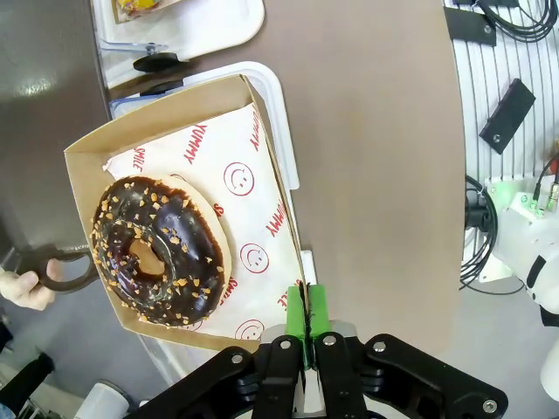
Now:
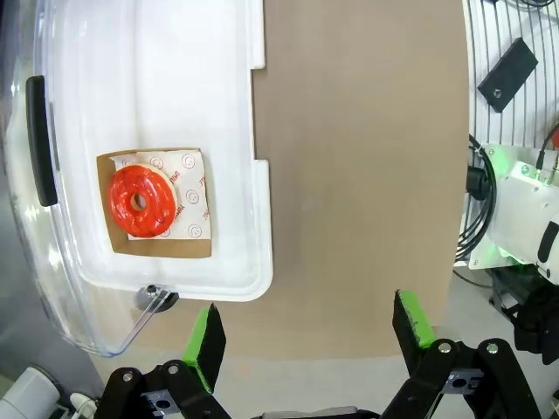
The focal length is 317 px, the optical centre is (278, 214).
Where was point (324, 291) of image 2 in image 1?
[361, 323]
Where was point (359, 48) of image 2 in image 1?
[372, 154]
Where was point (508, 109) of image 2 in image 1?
[508, 148]
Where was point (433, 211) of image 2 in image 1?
[438, 262]
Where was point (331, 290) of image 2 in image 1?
[366, 322]
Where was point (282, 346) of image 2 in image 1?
hidden
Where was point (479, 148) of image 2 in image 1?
[482, 190]
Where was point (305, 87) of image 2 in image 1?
[333, 191]
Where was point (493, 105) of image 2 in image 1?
[493, 148]
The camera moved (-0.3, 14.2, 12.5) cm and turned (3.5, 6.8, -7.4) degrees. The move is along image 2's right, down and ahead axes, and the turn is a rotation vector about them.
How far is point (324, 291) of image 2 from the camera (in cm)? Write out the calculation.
Same point in image 1: (361, 323)
Lens distortion: too large to triangulate
Estimated depth: about 41.1 cm
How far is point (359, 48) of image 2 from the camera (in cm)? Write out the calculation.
Same point in image 1: (372, 154)
Lens distortion: too large to triangulate
Estimated depth: about 31.4 cm
